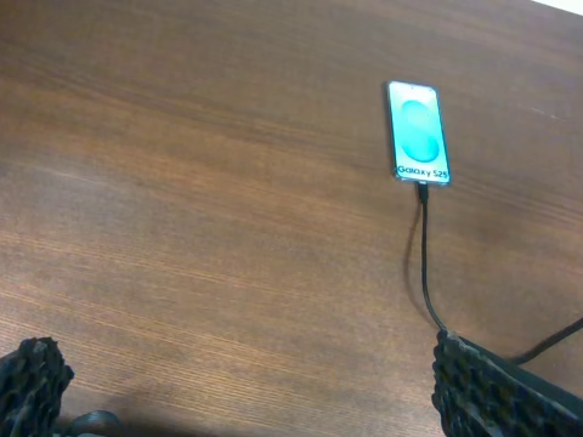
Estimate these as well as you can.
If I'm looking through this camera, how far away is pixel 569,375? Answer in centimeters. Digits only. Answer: 44.2
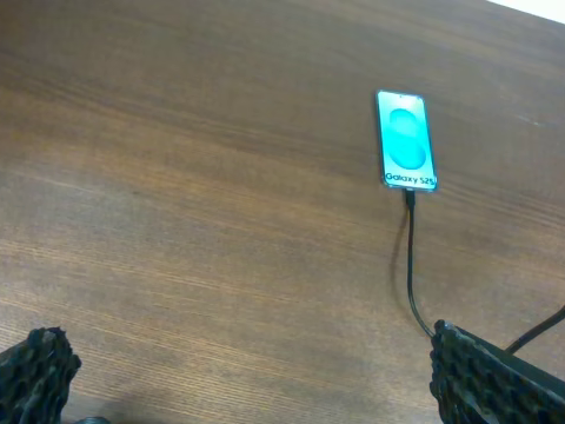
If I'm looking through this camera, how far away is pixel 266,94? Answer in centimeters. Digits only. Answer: 49.4
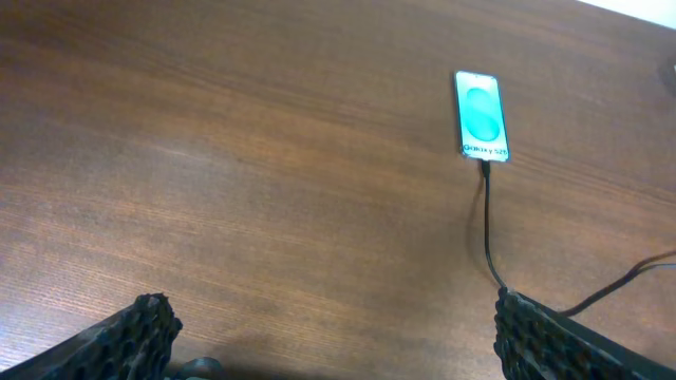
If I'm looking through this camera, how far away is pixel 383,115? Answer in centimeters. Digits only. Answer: 47.3
